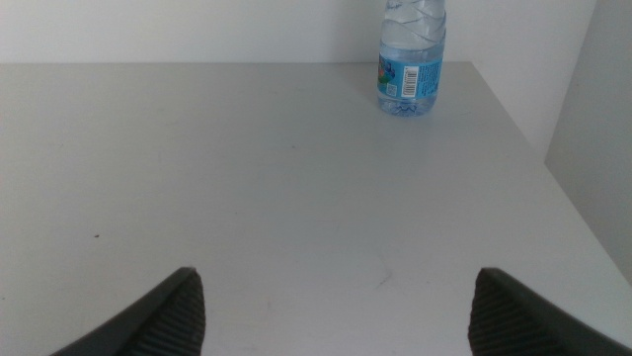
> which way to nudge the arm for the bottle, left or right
Right.
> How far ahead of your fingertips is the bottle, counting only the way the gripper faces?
34.9 cm.
